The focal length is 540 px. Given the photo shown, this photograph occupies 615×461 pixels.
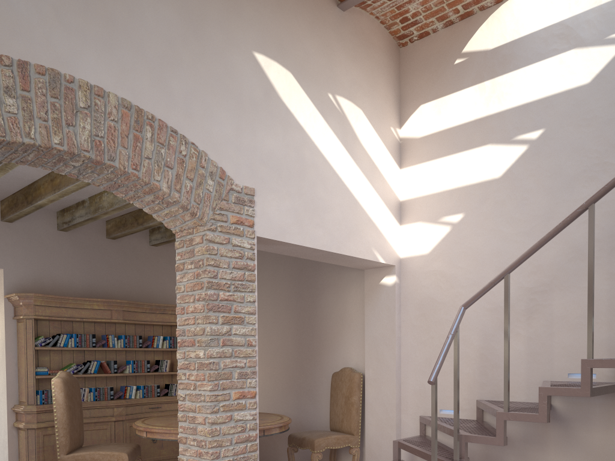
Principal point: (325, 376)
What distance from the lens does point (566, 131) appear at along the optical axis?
4.33 metres

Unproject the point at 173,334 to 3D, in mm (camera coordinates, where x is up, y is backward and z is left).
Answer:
(516, -6712, 1875)

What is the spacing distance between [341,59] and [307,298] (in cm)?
245

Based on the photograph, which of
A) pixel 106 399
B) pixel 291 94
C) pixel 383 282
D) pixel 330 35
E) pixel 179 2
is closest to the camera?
pixel 179 2

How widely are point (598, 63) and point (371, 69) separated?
6.30 feet

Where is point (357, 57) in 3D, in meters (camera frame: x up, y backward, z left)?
(2.84, -4.86, -0.28)

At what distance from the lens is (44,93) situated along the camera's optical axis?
9.50ft

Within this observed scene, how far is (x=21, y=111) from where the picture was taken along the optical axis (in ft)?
9.24

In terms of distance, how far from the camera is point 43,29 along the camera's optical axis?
2899 mm

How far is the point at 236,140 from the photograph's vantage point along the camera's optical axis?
3.87m

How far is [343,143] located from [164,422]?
117 inches

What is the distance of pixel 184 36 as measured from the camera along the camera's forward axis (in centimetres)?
354

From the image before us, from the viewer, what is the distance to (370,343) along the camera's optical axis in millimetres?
5585

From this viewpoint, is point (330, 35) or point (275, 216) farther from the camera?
point (330, 35)

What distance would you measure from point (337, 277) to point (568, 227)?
7.98ft

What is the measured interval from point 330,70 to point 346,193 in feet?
3.30

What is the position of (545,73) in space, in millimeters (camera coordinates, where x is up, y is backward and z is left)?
(2461, -4429, -1782)

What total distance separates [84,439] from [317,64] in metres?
4.27

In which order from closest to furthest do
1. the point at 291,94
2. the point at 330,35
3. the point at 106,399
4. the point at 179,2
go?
the point at 179,2 < the point at 291,94 < the point at 330,35 < the point at 106,399

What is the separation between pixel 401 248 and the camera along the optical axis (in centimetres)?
540

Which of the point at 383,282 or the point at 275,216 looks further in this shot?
the point at 383,282

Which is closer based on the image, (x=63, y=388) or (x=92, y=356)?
(x=63, y=388)

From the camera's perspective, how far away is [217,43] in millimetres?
3730
